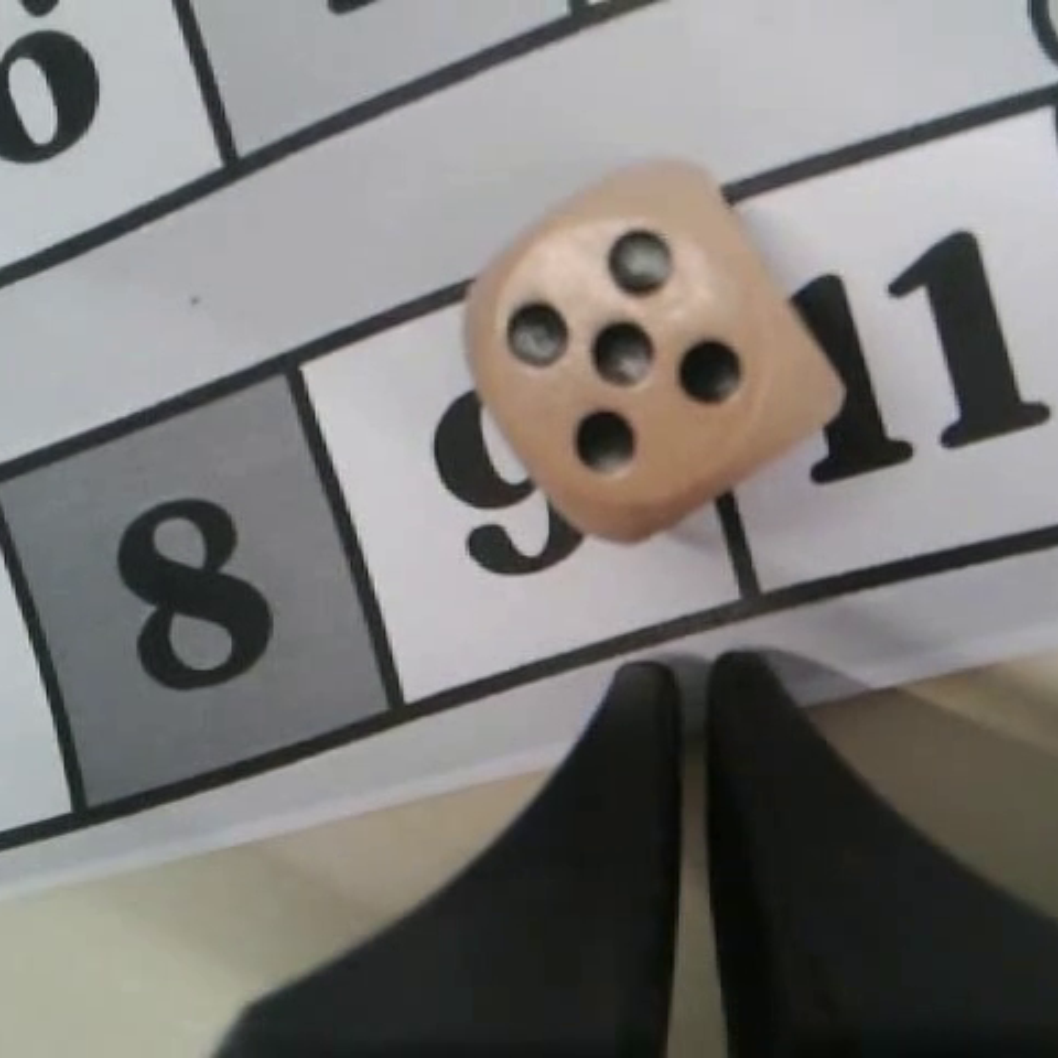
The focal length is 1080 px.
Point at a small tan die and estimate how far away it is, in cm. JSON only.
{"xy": [642, 364], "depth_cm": 9.8}
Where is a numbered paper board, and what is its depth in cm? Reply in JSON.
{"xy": [270, 594], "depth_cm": 13.7}
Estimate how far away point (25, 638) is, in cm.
14.4
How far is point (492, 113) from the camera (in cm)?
12.6
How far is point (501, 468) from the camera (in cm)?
13.0
